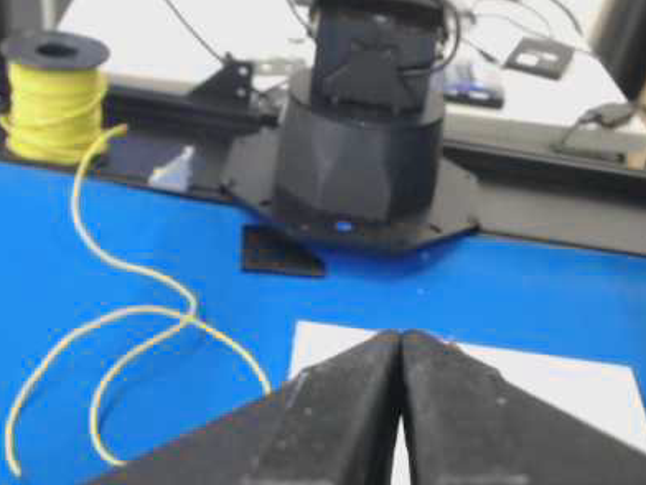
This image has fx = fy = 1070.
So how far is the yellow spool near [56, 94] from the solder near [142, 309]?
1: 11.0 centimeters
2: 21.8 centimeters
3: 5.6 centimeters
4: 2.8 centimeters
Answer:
2
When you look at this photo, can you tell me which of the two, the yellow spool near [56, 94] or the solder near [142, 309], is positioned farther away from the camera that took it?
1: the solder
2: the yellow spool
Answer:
2
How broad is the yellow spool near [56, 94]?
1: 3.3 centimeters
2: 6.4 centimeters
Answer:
2
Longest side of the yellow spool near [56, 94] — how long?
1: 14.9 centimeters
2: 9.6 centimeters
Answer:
2
